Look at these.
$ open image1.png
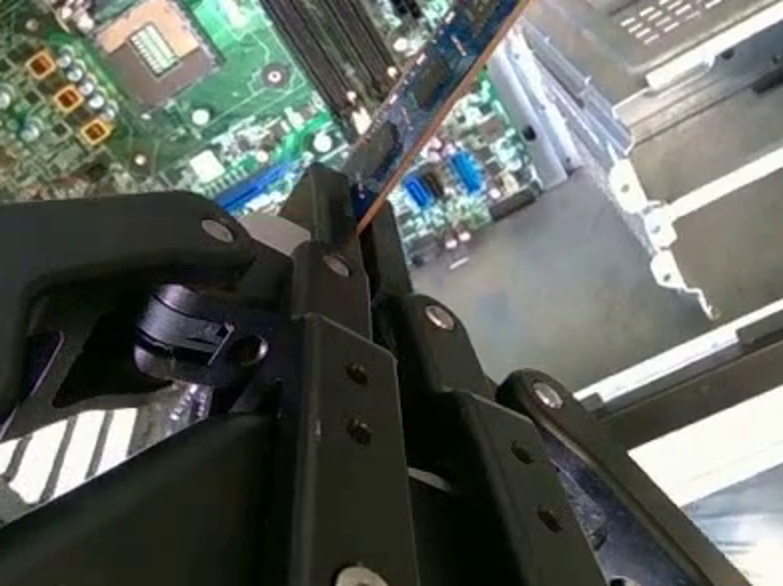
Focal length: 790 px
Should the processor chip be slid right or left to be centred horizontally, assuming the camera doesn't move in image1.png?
right
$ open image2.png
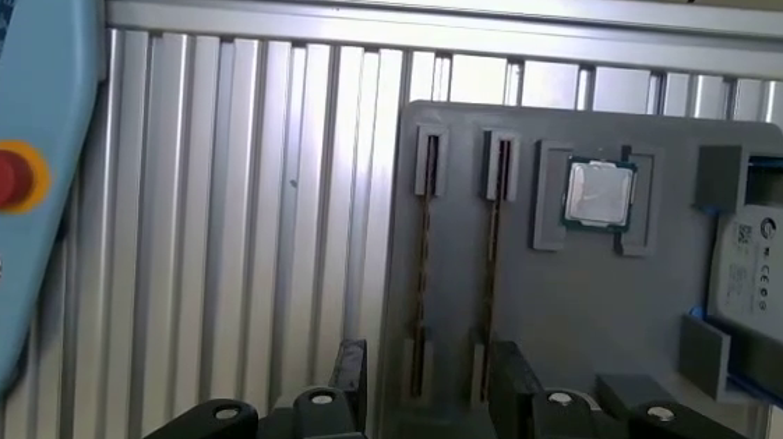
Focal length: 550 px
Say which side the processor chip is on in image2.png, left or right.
right
